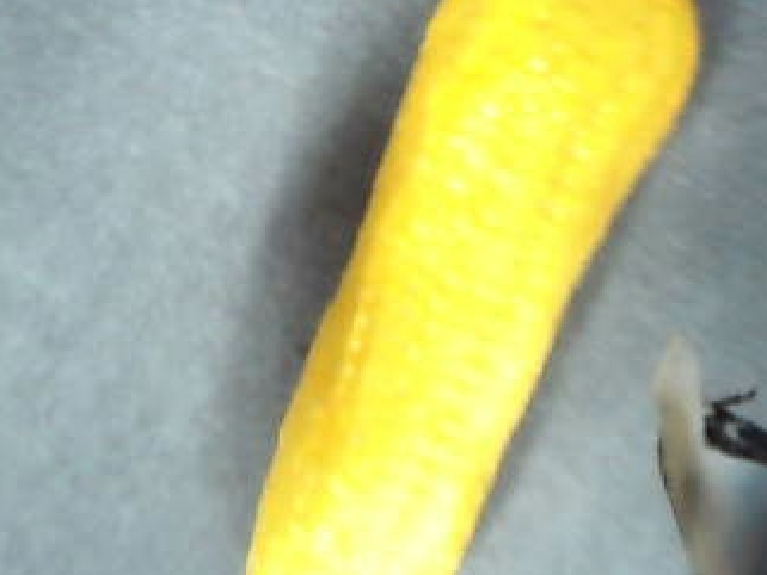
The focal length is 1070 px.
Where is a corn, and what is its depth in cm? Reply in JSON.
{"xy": [553, 77], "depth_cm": 16.2}
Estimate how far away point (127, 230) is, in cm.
20.9
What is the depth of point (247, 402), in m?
0.207
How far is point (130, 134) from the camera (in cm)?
20.8
